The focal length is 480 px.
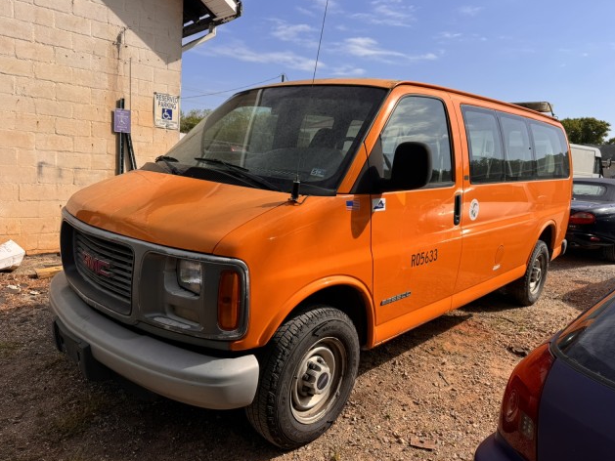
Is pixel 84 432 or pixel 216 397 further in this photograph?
pixel 84 432

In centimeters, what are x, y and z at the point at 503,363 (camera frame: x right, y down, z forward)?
(167, 114, 407)

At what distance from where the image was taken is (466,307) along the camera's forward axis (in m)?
5.57

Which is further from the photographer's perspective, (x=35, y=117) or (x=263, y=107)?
(x=35, y=117)

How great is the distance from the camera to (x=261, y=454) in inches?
107

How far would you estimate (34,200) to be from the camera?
21.2ft

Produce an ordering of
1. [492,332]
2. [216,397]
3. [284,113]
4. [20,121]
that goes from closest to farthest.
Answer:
[216,397] → [284,113] → [492,332] → [20,121]

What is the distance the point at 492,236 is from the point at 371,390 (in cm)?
180

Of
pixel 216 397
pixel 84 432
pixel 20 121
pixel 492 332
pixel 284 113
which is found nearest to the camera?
pixel 216 397

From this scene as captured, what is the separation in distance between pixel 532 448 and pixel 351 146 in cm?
186

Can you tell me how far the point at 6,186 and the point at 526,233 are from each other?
20.7 ft

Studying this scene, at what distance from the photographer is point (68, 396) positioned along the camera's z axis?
3.22 metres

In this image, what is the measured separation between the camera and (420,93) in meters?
3.46

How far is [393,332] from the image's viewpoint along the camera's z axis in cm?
330

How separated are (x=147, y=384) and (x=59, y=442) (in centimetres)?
89

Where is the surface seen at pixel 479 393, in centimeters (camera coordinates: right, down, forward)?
(128, 121, 354)

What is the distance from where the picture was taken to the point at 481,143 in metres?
4.11

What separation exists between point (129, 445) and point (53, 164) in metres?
4.98

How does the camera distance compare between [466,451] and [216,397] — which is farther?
[466,451]

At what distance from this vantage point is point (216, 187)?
112 inches

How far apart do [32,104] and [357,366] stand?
222 inches

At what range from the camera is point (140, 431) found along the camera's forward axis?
2.88m

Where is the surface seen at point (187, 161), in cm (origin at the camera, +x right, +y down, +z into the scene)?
(-86, -49, 342)
